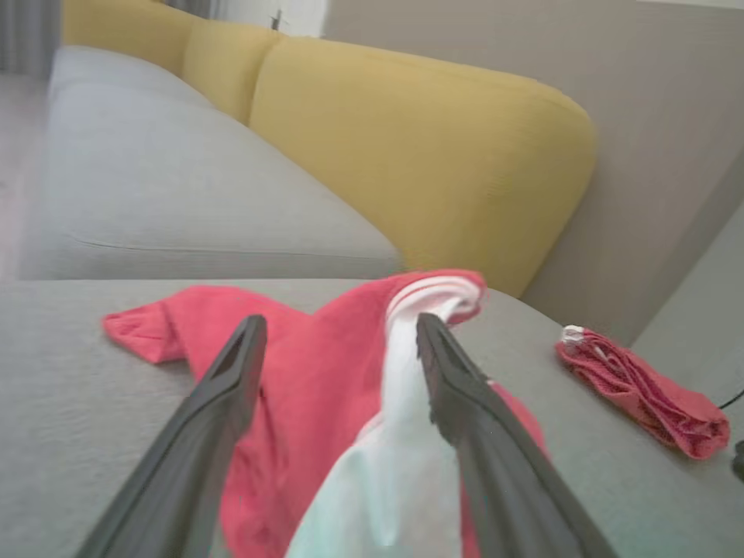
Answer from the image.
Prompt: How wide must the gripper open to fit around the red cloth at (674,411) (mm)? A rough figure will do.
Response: 47

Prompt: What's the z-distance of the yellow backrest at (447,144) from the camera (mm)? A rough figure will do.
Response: 681

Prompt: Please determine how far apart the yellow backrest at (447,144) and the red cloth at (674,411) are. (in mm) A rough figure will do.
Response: 529

